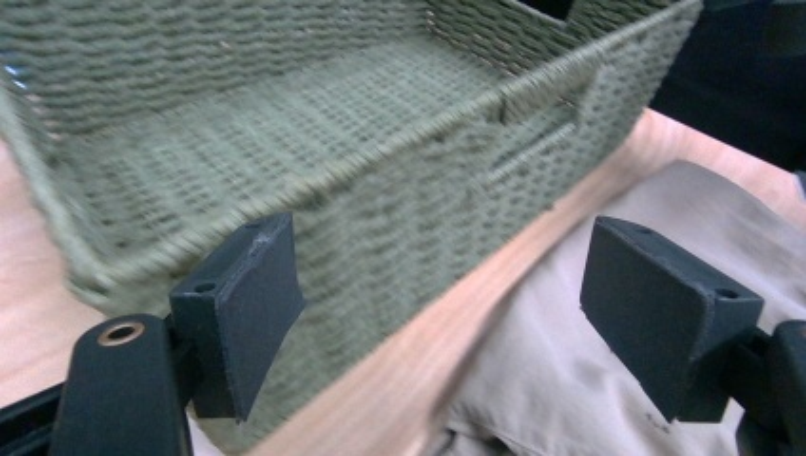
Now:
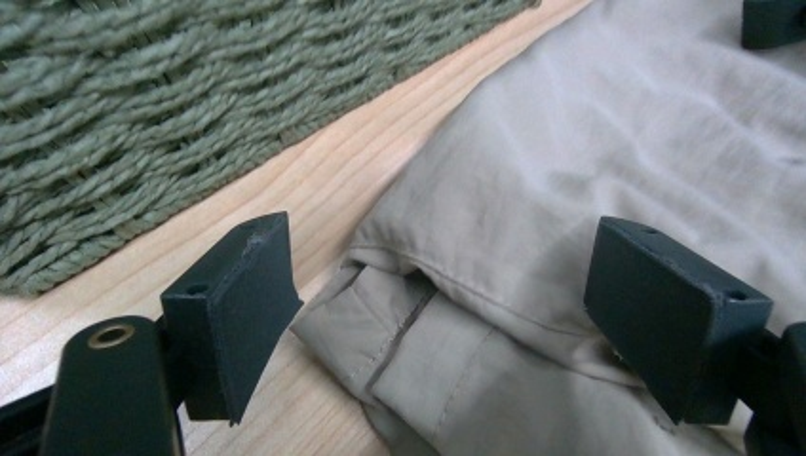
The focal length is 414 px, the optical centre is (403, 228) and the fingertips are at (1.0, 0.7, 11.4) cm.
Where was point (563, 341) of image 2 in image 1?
out of view
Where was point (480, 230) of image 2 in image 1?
[534, 408]
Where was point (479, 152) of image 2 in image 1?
[527, 354]
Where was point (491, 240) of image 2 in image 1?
[542, 415]
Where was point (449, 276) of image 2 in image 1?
[518, 442]
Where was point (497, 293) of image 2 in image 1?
[550, 452]
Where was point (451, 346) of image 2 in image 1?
out of view
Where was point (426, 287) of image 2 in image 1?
[499, 448]
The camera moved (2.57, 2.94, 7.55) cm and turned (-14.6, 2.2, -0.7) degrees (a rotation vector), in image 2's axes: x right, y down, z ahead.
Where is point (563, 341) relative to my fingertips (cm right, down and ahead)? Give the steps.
In image 1: out of view, so can't triangulate
Depth by eye ≈ 9.6 cm
Right of the camera = (x − centre x) × depth ÷ focal length = (563 − 403) × 9.6 ÷ 414 = 3.7 cm
Down from the camera = (y − centre y) × depth ÷ focal length = (341 − 228) × 9.6 ÷ 414 = 2.6 cm
Offset = (right, down, depth) − fingertips = (3.7, 2.6, 9.6) − (1.0, 0.7, 11.4) = (2.7, 1.9, -1.8) cm
Between the fingers? maybe
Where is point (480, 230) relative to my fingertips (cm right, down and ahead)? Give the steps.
In image 1: (534, 408)
Lens distortion: small
Corrected for the turn = (534, 408) rotated by (14.6, -2.2, 0.7) degrees = (507, 293)
Parallax in y = 293 − 230 = 63 px
Pixels from centre = 293 − 228 = 65 px
Depth = (focal length × move down − pixels from centre × move ahead) ÷ parallax = (414 × 2.94 − 65 × 7.55) ÷ 63 = (1217.16 − 490.75) ÷ 63 = 726.41 ÷ 63 = 11.5 cm
Right of the camera = (x − centre x) × depth ÷ focal length = (480 − 403) × 11.5 ÷ 414 = 2.1 cm
Down from the camera = (y − centre y) × depth ÷ focal length = (230 − 228) × 11.5 ÷ 414 = 0.1 cm
Offset = (right, down, depth) − fingertips = (2.1, 0.1, 11.5) − (1.0, 0.7, 11.4) = (1.1, -0.6, 0.1) cm
Between the fingers? yes
